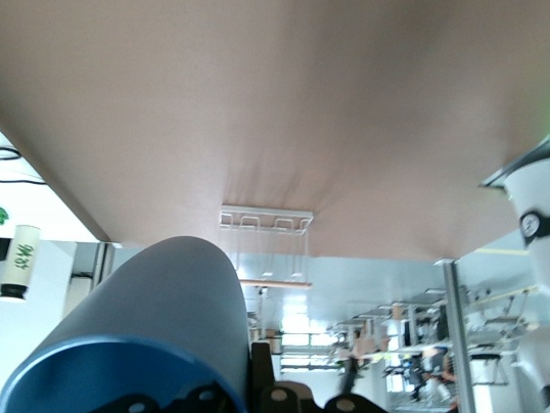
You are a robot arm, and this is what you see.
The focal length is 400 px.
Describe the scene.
The view looks upside down, with a plain beige-brown tabletop filling the upper part and a bright, cluttered room below it. A white wire rack stands at the table's edge, and a large blue-grey, cup-like object is close to the camera beside black gripper parts. White cylindrical equipment shows at the left and right sides.
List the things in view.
A beige-brown tabletop, a white wire rack, a blue-grey cup-like object, black gripper parts, white cylindrical equipment, metal posts and a cluttered room.
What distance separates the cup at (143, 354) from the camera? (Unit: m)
0.188 m
